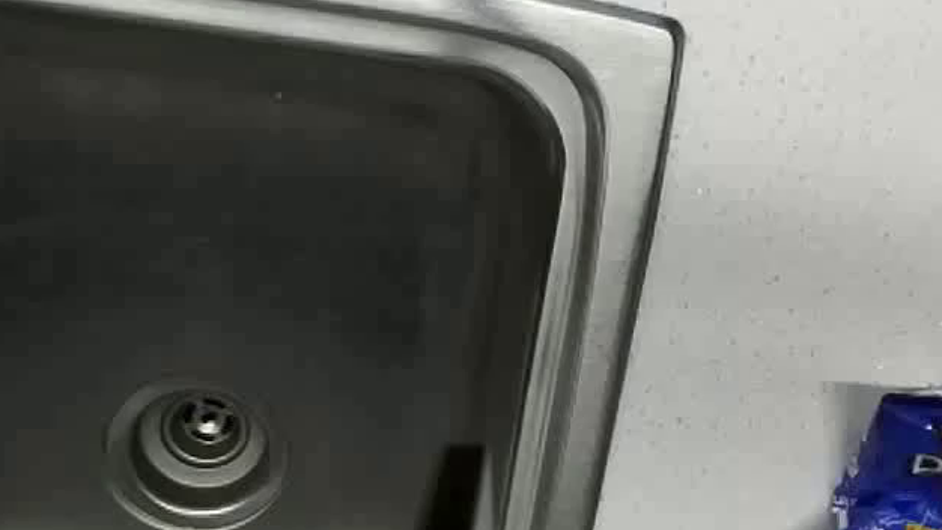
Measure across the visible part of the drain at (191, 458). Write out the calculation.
Physical size ≈ 11.1 cm
Opposite edges: (106, 458), (285, 458)
Apparent size = 285 - 106 = 179 px
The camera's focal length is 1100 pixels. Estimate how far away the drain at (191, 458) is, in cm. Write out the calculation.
Depth = focal length * physical size / apparent size = 1100 * 11.1 / 179 = 68.2 cm
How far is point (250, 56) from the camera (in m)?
0.613
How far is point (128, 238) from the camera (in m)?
0.647
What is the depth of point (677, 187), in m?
0.563
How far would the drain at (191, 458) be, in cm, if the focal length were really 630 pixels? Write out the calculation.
Depth = focal length * physical size / apparent size = 630 * 11.1 / 179 = 39.1 cm
